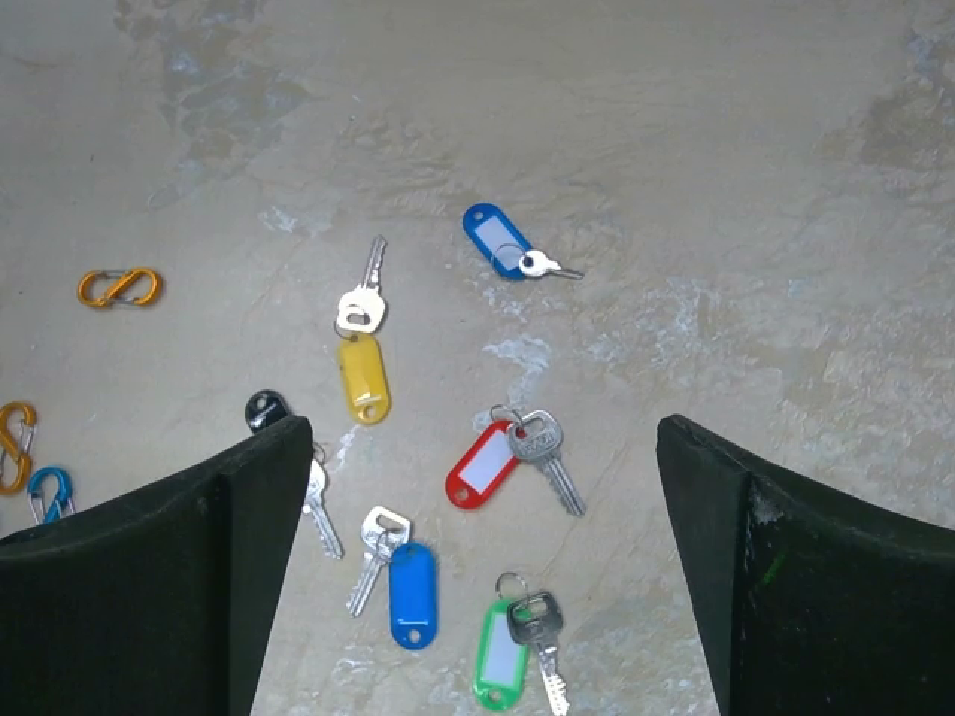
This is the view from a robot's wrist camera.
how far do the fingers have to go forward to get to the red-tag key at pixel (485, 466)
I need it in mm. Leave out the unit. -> 58
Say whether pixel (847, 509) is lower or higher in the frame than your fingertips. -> lower
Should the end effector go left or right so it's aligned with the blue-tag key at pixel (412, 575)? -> left
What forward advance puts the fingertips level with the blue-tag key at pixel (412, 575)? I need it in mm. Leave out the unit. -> 15
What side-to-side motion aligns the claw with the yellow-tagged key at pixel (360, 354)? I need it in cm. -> 6.5 to the left
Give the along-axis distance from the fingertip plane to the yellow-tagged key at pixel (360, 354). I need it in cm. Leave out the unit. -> 11.4
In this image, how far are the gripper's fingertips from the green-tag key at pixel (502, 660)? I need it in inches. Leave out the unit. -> 6.5
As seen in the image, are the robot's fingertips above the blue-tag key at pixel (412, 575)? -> yes
